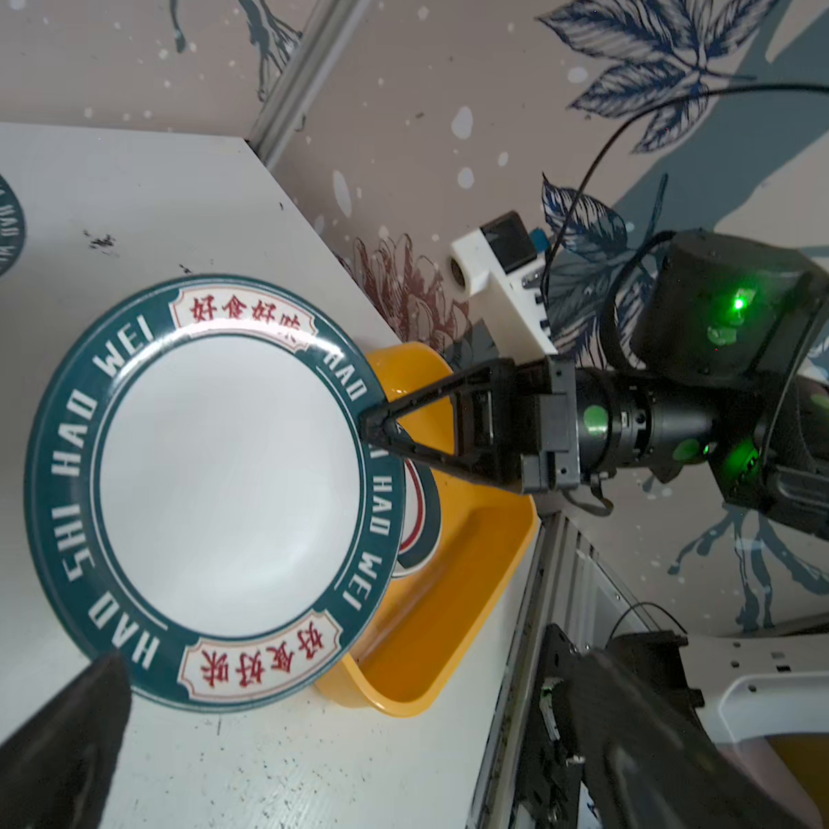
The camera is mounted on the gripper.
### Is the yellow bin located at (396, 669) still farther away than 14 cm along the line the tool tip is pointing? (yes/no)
Yes.

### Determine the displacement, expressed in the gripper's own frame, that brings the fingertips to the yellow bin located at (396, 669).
4.0 cm to the right / 25.2 cm down / 18.0 cm forward.

